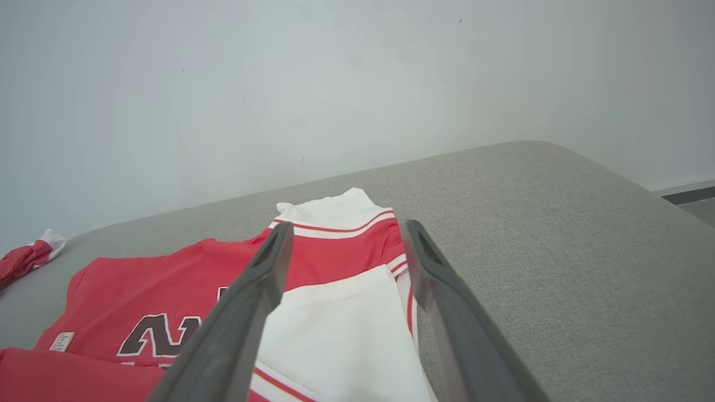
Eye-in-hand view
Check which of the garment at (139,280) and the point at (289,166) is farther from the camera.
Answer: The point at (289,166).
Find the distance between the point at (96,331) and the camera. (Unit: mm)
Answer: 271 mm.
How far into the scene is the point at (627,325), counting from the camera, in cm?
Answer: 18.2 cm.
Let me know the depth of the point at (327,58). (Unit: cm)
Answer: 55.3 cm.
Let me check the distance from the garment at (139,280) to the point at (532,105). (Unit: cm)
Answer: 76.5 cm.
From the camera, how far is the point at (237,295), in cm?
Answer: 7.6 cm.
